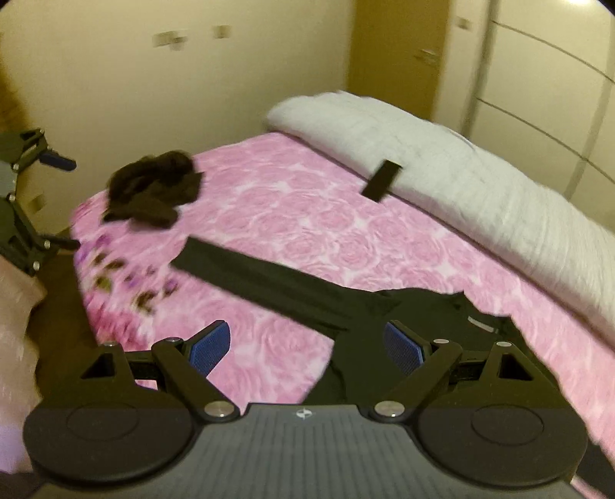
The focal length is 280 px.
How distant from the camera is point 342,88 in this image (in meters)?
2.369

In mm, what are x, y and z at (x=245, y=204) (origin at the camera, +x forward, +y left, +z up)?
(881, 176, 170)

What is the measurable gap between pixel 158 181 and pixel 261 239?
0.381 meters

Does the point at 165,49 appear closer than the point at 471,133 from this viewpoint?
Yes

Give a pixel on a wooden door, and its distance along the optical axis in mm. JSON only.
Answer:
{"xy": [399, 53], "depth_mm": 1825}

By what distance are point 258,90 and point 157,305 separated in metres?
1.934

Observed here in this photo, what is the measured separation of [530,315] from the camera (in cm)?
59.3

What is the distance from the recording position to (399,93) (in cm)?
204.6

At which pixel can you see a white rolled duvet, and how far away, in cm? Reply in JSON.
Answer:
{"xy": [441, 161], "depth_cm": 91.6}

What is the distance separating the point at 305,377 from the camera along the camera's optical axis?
0.495 metres

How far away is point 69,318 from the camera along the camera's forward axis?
119.7 cm

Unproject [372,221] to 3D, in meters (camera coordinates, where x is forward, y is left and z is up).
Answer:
(0.844, -0.213, 0.111)

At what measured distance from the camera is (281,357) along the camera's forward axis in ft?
1.715

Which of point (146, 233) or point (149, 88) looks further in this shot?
point (149, 88)

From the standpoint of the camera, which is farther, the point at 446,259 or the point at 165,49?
the point at 165,49

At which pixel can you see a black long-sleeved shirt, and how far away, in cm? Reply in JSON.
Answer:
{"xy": [404, 307], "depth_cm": 61.2}

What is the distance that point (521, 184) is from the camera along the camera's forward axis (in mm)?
845

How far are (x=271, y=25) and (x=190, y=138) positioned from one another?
1.056 meters

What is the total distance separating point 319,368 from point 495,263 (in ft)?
2.067

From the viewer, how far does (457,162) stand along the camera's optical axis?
2.992 ft

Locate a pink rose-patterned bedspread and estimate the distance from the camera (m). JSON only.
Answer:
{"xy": [300, 230], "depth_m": 0.799}
